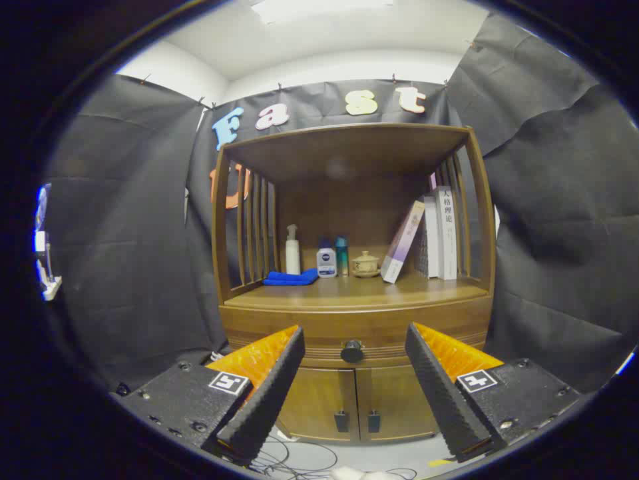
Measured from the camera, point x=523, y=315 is 51.0 cm away.
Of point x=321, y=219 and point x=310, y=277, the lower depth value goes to point x=310, y=277.
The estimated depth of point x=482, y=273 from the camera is 32.3 cm.
